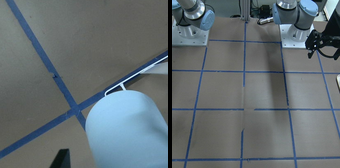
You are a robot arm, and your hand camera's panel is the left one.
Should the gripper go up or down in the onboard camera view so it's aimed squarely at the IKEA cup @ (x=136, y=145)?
up
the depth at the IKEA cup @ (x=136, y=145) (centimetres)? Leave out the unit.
12.6
